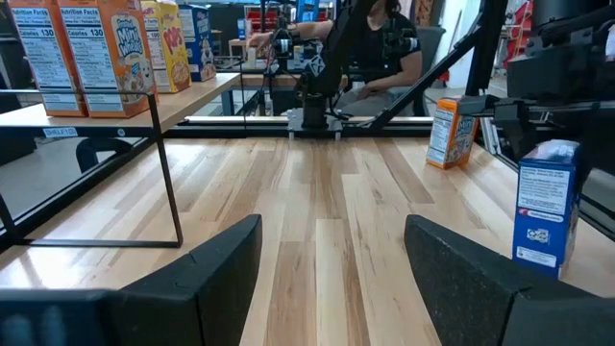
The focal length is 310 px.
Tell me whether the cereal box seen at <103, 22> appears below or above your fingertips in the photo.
above
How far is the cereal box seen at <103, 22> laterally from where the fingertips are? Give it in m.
left 0.205 metres
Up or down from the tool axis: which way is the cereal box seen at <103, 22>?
up
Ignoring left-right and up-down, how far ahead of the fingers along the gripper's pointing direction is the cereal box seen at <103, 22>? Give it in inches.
8.8 inches
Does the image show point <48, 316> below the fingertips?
yes
